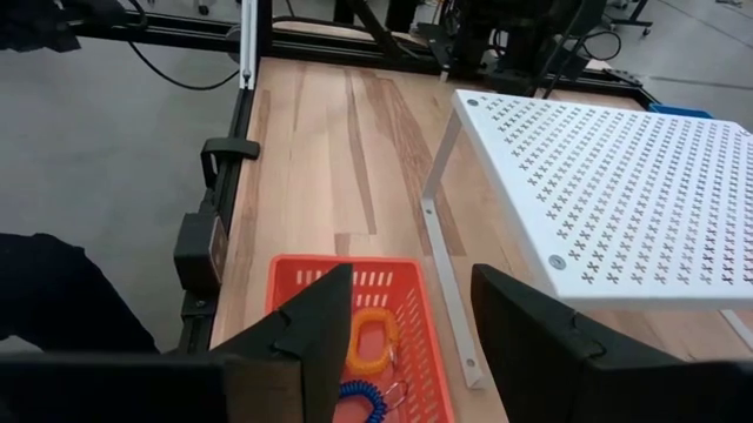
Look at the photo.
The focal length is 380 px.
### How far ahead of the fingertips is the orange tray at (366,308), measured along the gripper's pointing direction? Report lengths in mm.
Around 163 millimetres.

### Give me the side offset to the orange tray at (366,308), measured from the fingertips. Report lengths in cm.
Left: 1.9 centimetres.

